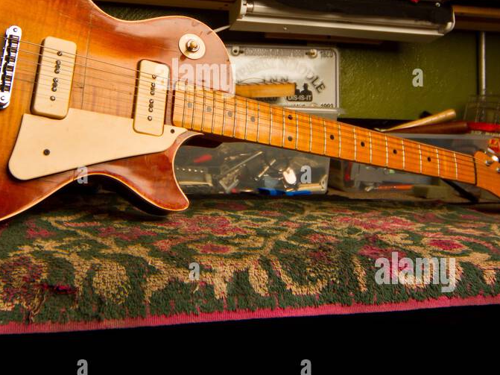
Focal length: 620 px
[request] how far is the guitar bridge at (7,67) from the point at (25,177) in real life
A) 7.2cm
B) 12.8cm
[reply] B
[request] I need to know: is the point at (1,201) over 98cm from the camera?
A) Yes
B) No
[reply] B
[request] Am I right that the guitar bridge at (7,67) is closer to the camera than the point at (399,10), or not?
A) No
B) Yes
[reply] B
